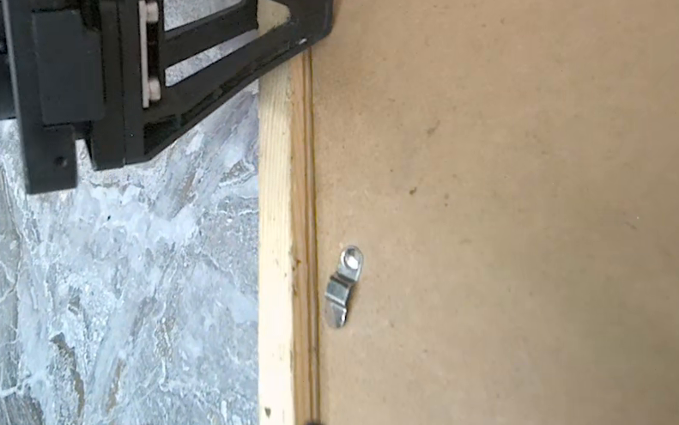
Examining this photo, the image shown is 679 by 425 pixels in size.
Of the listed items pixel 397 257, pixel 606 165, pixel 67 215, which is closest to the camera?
pixel 606 165

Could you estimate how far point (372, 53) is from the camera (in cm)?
18.3

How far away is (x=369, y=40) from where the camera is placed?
18.4cm

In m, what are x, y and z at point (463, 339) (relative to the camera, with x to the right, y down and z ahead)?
(0.030, 0.030, 0.165)

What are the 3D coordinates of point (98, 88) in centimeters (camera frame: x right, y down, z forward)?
(-6.0, -2.8, 13.2)

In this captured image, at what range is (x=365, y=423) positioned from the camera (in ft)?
0.591

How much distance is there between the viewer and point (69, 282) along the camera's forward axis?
28.6 centimetres

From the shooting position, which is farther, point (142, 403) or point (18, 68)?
point (142, 403)

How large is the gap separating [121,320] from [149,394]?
0.117 feet

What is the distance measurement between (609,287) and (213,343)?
136 mm

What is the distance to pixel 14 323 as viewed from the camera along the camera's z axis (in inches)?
12.34

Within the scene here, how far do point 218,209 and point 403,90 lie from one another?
92 mm

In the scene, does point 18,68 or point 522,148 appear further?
point 522,148

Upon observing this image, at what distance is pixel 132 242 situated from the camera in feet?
0.848

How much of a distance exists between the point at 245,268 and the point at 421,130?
8.5cm

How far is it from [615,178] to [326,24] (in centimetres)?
9.4

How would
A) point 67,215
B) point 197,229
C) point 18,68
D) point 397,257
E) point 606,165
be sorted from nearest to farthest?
point 18,68
point 606,165
point 397,257
point 197,229
point 67,215

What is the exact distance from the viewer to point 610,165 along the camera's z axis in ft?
0.479

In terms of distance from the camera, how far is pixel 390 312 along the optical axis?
0.580ft

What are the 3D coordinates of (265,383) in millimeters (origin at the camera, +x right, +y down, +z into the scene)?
(-26, 51, 196)

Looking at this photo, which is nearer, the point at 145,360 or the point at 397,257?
the point at 397,257

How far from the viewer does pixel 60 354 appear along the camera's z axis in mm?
282

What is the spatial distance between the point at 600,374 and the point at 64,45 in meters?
0.141
